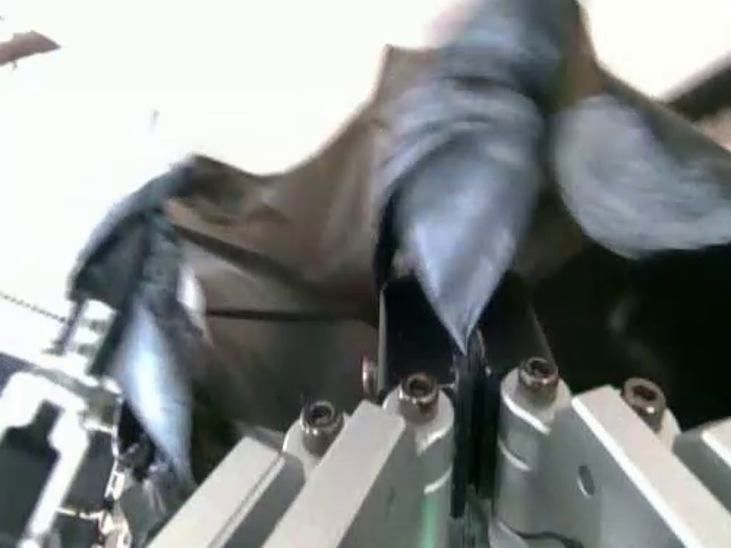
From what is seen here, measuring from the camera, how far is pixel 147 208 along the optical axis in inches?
9.34

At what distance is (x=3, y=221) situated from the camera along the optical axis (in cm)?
115.9

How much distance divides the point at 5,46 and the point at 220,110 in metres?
0.702

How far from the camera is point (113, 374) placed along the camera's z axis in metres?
0.241

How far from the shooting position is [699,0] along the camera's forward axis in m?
0.435

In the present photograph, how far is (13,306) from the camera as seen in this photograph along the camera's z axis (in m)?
1.190

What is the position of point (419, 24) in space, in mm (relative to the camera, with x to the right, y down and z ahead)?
(60, -208, 522)

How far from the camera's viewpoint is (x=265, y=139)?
2.414 ft

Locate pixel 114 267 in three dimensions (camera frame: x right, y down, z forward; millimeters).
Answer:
(-123, -3, 239)

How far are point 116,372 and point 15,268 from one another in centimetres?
116.8

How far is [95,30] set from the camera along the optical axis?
2.100 ft

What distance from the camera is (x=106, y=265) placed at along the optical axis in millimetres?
238

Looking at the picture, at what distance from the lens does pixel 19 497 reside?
0.753 ft

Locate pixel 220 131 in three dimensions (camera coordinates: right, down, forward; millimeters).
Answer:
(-225, -167, 746)

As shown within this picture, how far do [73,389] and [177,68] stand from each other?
1.673 ft

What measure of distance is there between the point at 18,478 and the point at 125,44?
0.541 metres
